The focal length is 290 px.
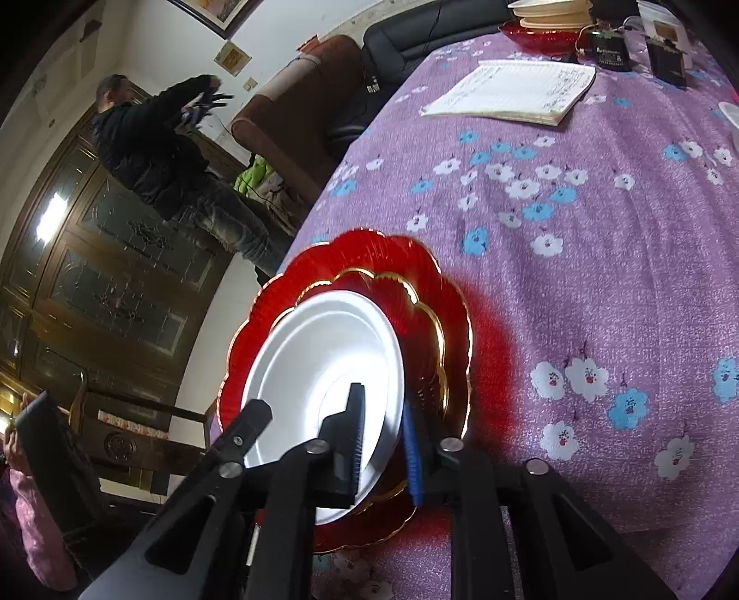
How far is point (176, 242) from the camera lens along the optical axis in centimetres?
229.6

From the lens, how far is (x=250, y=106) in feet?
2.86

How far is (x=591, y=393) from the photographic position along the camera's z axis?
0.10 m

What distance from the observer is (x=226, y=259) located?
9.014 feet

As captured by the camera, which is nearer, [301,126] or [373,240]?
[373,240]

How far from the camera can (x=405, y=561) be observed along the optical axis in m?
0.11

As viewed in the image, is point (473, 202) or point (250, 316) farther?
point (250, 316)

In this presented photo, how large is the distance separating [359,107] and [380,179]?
1.18 metres

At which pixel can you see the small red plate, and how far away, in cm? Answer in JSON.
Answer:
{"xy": [425, 323], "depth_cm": 14.6}

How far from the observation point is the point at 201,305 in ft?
8.49

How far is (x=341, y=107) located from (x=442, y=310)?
1504mm

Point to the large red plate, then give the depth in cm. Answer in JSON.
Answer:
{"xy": [369, 258], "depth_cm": 18.0}

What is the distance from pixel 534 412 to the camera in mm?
115

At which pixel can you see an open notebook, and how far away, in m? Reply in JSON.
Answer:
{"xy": [508, 90], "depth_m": 0.222}

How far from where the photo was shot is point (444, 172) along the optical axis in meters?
0.23

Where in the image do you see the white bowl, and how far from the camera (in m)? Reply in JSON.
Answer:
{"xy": [323, 350], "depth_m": 0.185}

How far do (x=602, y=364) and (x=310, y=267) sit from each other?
20.2cm

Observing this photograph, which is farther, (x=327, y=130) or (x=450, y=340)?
(x=327, y=130)

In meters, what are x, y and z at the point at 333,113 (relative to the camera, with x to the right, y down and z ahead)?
(-0.217, -1.018, 1.145)

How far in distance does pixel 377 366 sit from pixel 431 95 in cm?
38.5

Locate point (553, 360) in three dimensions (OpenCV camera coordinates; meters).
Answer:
(0.088, 0.021, 0.120)
